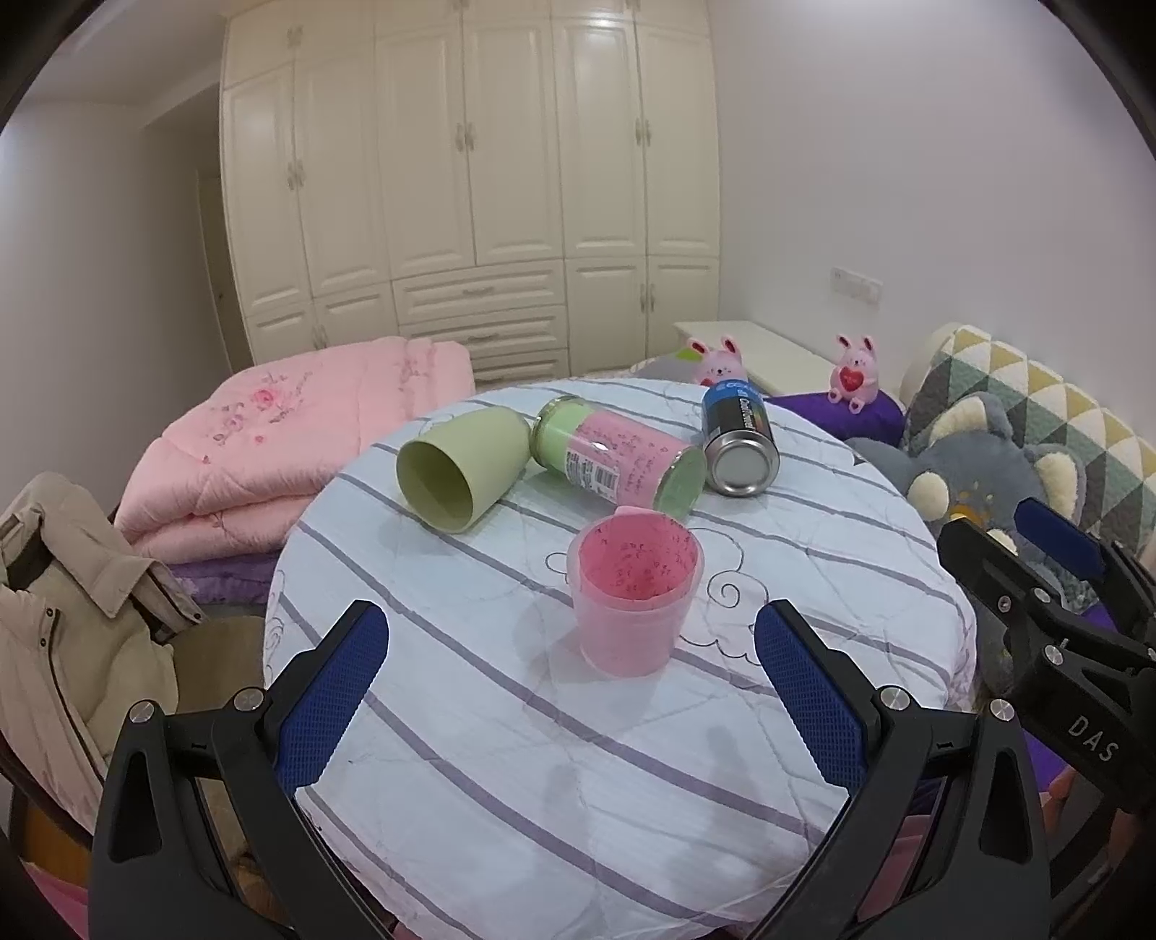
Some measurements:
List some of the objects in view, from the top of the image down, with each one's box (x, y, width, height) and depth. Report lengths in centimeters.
pink rabbit toy: [828, 335, 51, 79], 78.1 cm
pink rabbit toy: [687, 336, 61, 51], 73.3 cm
pink floral quilt: [116, 337, 358, 226], 72.1 cm
black and blue can: [702, 379, 78, 118], 32.9 cm
green cup: [397, 407, 133, 126], 37.1 cm
pink plastic cup: [567, 506, 137, 172], 23.6 cm

